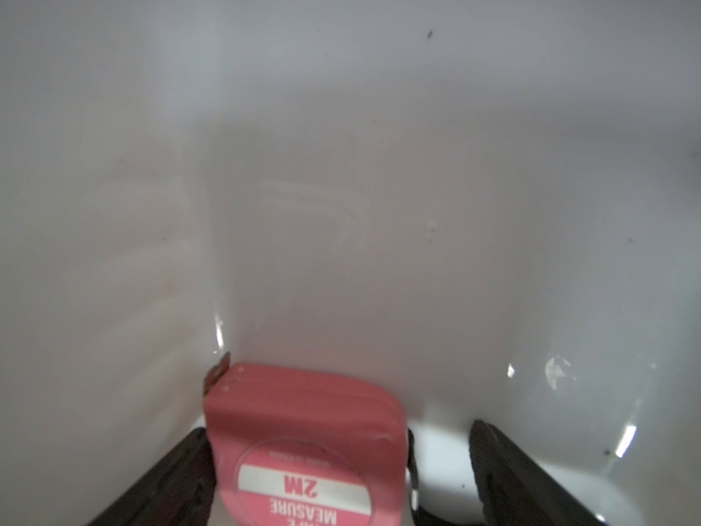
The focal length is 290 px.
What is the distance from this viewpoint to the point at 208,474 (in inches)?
3.30

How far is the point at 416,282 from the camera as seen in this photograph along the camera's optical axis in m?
0.081

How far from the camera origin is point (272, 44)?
0.069m

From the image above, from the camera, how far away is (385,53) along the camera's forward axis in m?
0.067

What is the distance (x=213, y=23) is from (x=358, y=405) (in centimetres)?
9.6

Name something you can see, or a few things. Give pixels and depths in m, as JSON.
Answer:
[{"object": "storage box", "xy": [338, 136], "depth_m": 0.073}, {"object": "pink tape measure", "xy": [307, 423], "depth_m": 0.077}]

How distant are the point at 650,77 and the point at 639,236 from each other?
0.101 ft

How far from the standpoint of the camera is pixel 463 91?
0.067 meters

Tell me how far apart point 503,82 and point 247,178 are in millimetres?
64

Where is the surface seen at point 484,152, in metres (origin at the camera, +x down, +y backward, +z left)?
(-0.024, -0.070, -0.031)

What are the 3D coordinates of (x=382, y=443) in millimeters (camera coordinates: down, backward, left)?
(44, -75, -8)

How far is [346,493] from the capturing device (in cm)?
7.8

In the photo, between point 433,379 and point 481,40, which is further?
point 433,379

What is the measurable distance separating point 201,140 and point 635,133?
0.330ft

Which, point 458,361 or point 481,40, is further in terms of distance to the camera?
point 458,361

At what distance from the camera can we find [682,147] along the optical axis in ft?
0.208

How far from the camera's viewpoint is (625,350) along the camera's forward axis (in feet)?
0.254
